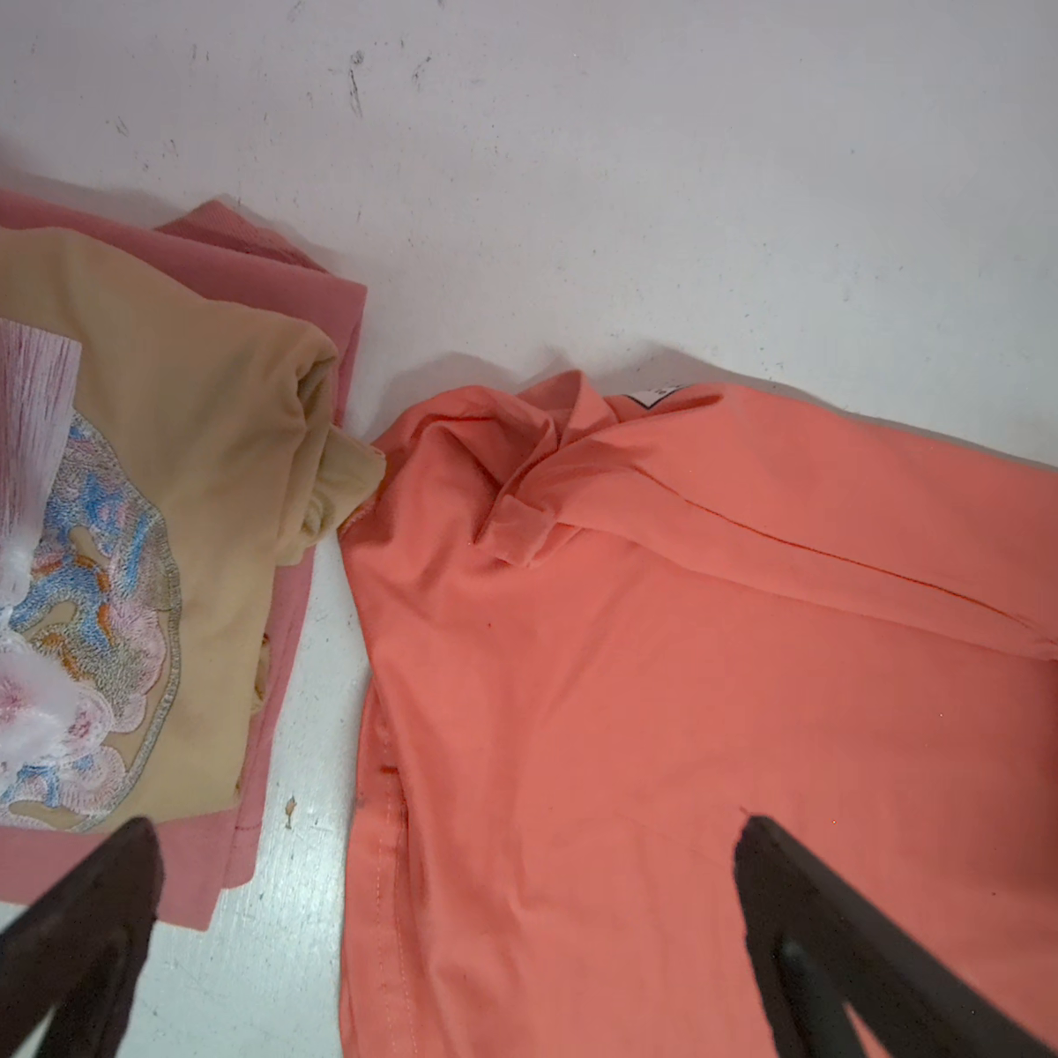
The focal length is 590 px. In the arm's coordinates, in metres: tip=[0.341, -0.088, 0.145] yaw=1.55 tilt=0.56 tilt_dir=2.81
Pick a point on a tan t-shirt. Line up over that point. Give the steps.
Tan t-shirt: pixel (182, 393)
Where the gripper would land: (377, 696)
Offset right in the image: about -0.059 m
Offset up in the image: about 0.089 m
Image right, in the arm's axes = (cos(yaw), sin(yaw)) = (cos(1.55), sin(1.55)) = (0.021, 1.000)
Image up, in the arm's axes = (-sin(yaw), cos(yaw)) = (-1.000, 0.021)
Move = offset right * image right + offset up * image up = -0.059 * (0.021, 1.000) + 0.089 * (-1.000, 0.021) = (-0.090, -0.057) m
New position = tip + move = (0.341, -0.088) + (-0.090, -0.057) = (0.251, -0.145) m
Length of the move = sqrt((-0.090)^2 + (-0.057)^2) = 0.107 m
Lined up to begin with (within 0.02 m)? 0.107 >= 0.02, so no
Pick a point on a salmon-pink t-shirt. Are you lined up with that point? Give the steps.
Salmon-pink t-shirt: pixel (330, 301)
Where the gripper would land: (377, 696)
Offset right in the image: about -0.019 m
Offset up in the image: about 0.128 m
Image right, in the arm's axes = (cos(yaw), sin(yaw)) = (cos(1.55), sin(1.55)) = (0.021, 1.000)
Image up, in the arm's axes = (-sin(yaw), cos(yaw)) = (-1.000, 0.021)
Move = offset right * image right + offset up * image up = -0.019 * (0.021, 1.000) + 0.128 * (-1.000, 0.021) = (-0.128, -0.016) m
New position = tip + move = (0.341, -0.088) + (-0.128, -0.016) = (0.213, -0.104) m
Length of the move = sqrt((-0.128)^2 + (-0.016)^2) = 0.129 m
Lined up (within 0.02 m)? 0.129 >= 0.02, so no
